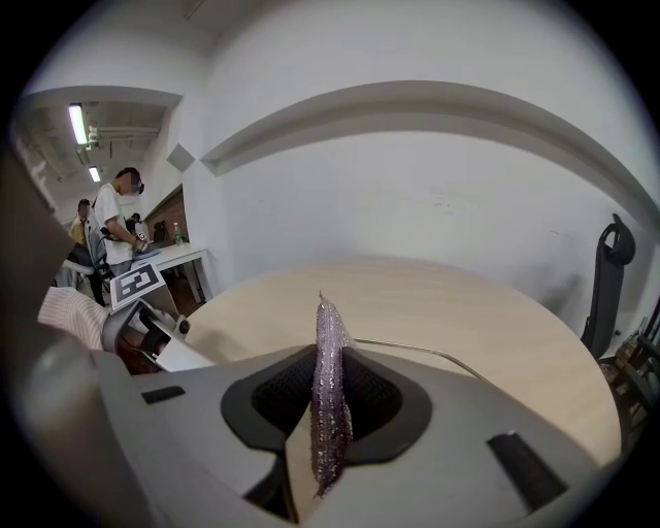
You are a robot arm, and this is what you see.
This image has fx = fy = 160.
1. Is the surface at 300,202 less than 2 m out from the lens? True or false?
True.
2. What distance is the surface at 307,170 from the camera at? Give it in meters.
0.776 m.
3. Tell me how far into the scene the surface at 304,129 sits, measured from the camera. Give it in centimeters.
70.0 cm.
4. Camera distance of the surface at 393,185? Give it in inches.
25.3 in.
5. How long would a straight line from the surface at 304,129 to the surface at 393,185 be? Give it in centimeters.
58.8 cm.
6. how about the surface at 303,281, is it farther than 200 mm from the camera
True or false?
True.
